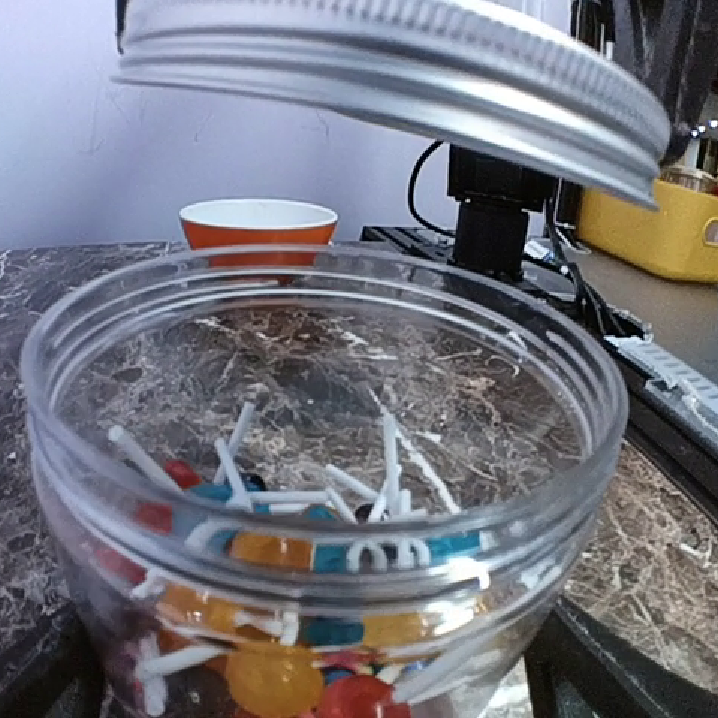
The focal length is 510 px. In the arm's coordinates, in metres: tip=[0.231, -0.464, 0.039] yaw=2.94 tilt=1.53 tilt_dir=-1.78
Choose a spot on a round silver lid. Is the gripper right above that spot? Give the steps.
Round silver lid: at (470, 74)
Going straight down, the gripper lands at: (305, 706)
Offset right in the picture ~ 0.006 m
Offset up in the picture ~ -0.015 m (measured parallel to the ground, though from here the point appears above the landing spot)
Picture right, in the arm's axes = (cos(yaw), sin(yaw)) = (cos(2.94), sin(2.94)) = (-0.980, 0.200)
Picture up, in the arm's axes = (-sin(yaw), cos(yaw)) = (-0.200, -0.980)
Move = offset right * picture right + offset up * picture up = 0.006 * (-0.980, 0.200) + (-0.015) * (-0.200, -0.980) = (-0.003, 0.016) m
Target = tip + move = (0.231, -0.464) + (-0.003, 0.016) = (0.228, -0.448) m
Length of the move = sqrt((-0.003)**2 + 0.016**2) = 0.016 m
Lined up (within 0.02 m)? 0.016 < 0.02, so yes
